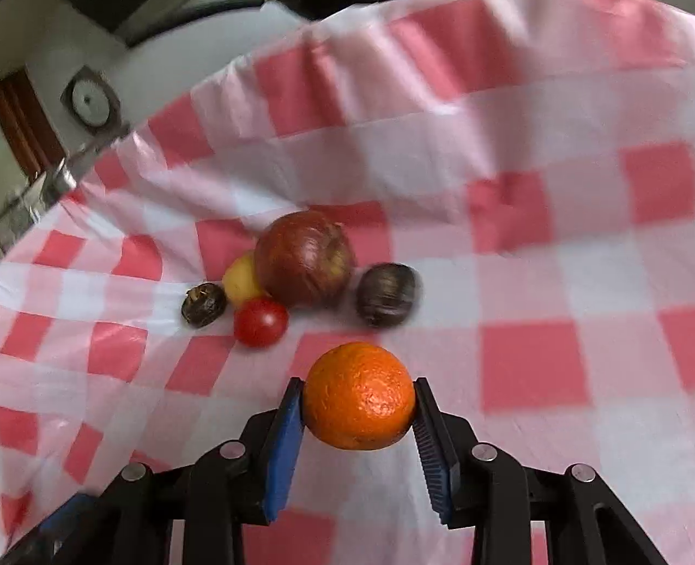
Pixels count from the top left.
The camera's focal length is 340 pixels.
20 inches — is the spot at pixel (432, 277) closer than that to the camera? Yes.
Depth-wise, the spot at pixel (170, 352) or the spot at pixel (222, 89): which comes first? spot at pixel (222, 89)
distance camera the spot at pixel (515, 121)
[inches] 6.2
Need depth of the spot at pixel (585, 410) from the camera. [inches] 4.6
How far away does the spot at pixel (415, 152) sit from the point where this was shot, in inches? 7.1
